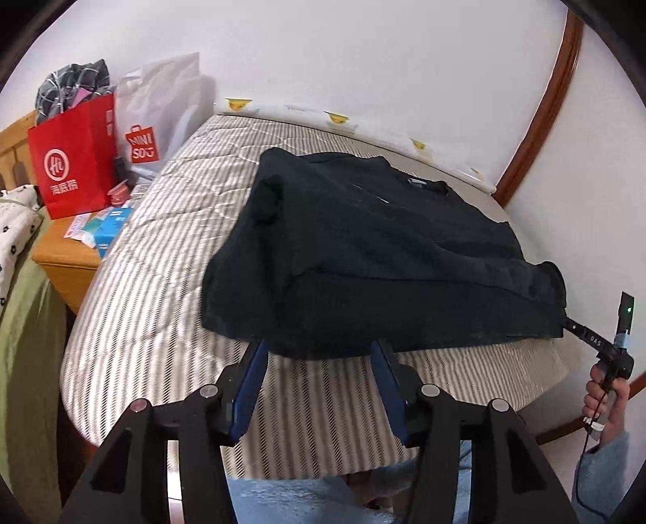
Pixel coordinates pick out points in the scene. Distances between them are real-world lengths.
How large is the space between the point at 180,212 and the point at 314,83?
49.7 centimetres

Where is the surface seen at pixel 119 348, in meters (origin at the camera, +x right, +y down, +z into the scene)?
(-0.141, 0.049, 0.129)

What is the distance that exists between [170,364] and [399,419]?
0.143m

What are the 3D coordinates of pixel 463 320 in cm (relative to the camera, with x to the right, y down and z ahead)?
(14.3, 4.0, 21.7)

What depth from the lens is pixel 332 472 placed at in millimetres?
125

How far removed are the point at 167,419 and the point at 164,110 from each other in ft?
1.909

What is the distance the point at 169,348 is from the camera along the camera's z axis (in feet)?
0.474

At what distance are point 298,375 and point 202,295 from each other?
0.093m

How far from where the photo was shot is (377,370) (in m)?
0.102

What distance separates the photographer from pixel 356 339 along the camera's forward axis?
0.576 ft

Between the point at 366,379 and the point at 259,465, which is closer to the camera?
the point at 259,465

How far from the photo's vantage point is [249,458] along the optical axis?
119 millimetres

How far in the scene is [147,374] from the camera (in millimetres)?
127

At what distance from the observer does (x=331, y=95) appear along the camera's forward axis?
0.502 meters

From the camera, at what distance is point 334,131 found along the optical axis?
525mm

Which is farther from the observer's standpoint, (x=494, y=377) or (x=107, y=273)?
(x=494, y=377)

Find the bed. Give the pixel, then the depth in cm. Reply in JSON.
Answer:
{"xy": [161, 250], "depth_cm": 19.2}

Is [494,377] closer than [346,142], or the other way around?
[494,377]

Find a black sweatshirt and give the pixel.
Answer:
(363, 250)
